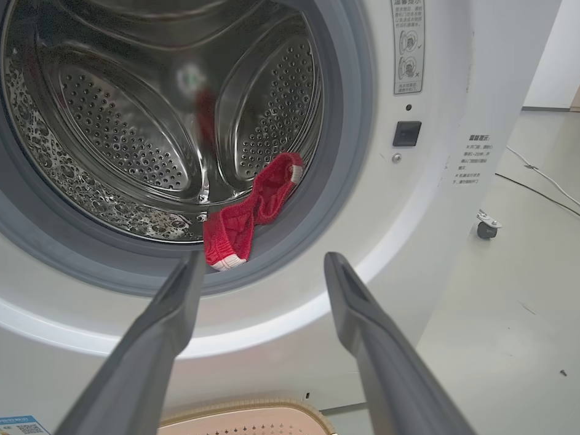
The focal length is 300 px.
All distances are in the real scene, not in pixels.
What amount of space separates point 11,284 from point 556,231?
1.509 metres

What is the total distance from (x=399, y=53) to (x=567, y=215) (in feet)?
4.751

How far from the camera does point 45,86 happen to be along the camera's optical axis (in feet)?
1.587

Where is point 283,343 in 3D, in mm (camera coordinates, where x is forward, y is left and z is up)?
(351, 8, -152)

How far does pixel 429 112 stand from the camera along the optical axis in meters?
0.266

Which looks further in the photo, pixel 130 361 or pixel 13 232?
pixel 13 232

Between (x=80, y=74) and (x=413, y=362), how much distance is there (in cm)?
64.6

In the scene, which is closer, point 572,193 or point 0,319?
point 0,319

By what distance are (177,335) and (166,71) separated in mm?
553

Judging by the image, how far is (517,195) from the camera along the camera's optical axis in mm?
1379

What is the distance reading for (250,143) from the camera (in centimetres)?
61.3

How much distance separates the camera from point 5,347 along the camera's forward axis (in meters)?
0.264

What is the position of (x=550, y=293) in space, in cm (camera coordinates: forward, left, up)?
(82.5, -71.0, -20.8)

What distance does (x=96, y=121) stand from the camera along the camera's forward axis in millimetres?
536

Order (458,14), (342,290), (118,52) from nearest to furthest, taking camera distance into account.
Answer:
1. (342,290)
2. (458,14)
3. (118,52)

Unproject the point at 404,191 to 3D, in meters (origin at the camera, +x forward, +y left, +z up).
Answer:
(0.303, -0.112, 0.024)

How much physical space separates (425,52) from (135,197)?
561 millimetres

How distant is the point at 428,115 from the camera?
0.878 feet

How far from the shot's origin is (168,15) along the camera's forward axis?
46.3 cm

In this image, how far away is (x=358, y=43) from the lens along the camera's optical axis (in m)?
0.223

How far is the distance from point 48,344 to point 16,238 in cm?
11.9

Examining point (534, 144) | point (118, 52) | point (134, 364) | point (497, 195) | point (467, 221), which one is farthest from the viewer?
point (534, 144)
